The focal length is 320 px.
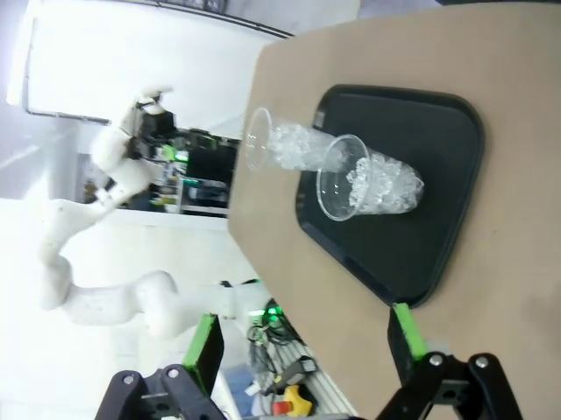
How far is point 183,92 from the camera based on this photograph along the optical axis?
2053mm

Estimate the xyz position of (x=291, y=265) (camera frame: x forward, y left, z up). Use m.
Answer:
(0.625, -0.022, -0.090)

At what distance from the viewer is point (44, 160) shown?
328.1 centimetres

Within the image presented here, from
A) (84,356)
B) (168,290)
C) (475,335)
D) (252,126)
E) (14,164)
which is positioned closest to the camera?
(475,335)

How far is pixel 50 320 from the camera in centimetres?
155.1

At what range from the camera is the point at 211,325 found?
0.129 meters

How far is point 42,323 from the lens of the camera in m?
1.530

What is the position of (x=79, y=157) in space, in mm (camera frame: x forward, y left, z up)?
(4773, 3609, 1141)

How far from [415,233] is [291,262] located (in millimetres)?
309

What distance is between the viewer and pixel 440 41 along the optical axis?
32.0cm

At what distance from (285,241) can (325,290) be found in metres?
0.167

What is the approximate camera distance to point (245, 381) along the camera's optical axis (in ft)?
6.890

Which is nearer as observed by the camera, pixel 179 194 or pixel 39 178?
pixel 179 194

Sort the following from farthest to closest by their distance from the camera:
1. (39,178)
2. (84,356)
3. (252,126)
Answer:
1. (39,178)
2. (84,356)
3. (252,126)

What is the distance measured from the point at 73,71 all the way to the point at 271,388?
2.294 metres

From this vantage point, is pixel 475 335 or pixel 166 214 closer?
pixel 475 335

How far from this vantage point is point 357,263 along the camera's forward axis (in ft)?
1.475

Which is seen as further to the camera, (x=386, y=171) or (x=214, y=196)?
(x=214, y=196)

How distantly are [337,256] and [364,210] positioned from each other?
0.495 feet

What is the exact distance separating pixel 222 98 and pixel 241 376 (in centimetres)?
208.0

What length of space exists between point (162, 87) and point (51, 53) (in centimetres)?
192.0

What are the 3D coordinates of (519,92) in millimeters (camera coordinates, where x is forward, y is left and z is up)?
(235, -243, 130)

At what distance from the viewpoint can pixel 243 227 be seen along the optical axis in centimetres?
86.9
